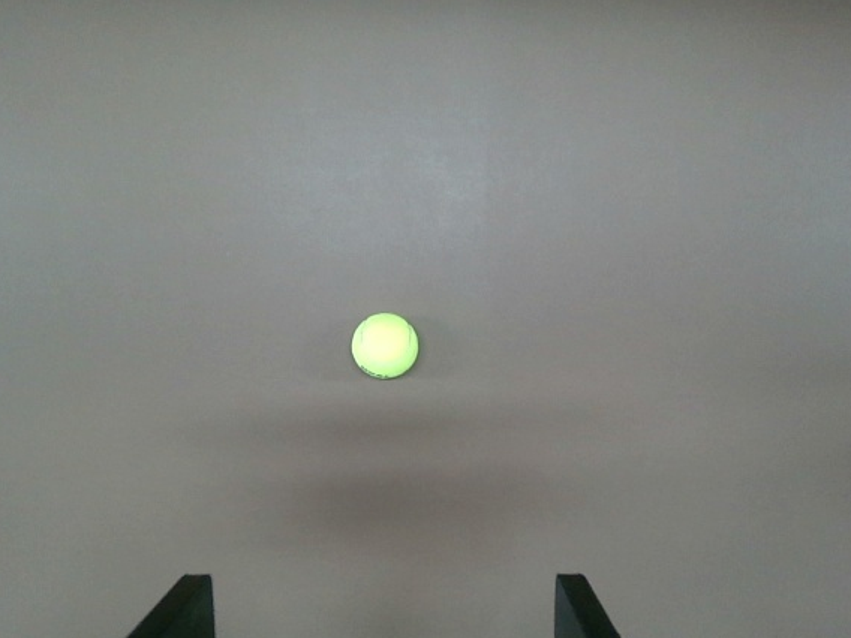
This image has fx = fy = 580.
[request] To get my fingers lined up with the yellow-green tennis ball, which way and how far do I move sideways in centimetres?
[reply] left by 2.6 centimetres
[request] What's the distance from my viewpoint to the yellow-green tennis ball in centimetres?
[reply] 56.9 centimetres
[request] From the wrist camera's point of view, how high or low is the yellow-green tennis ball relative to the gripper's aim in centimetres?
[reply] up by 5.1 centimetres
